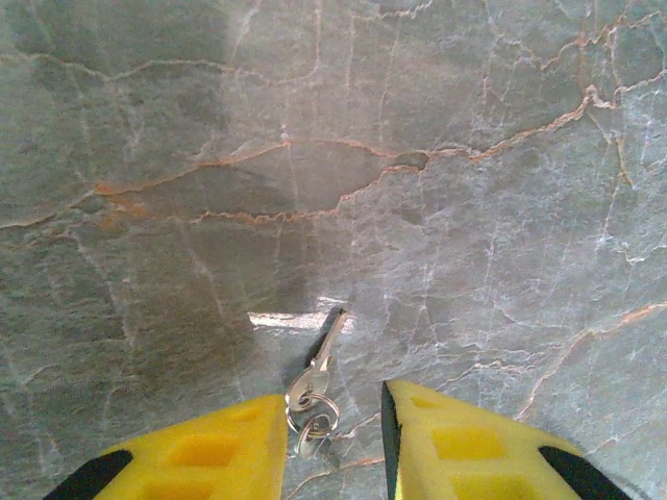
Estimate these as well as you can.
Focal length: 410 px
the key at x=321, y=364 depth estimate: 11.1 centimeters
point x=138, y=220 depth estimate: 8.1 centimeters
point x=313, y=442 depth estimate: 12.4 centimeters
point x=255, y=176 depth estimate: 8.7 centimeters
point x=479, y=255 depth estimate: 12.2 centimeters
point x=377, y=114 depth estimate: 9.2 centimeters
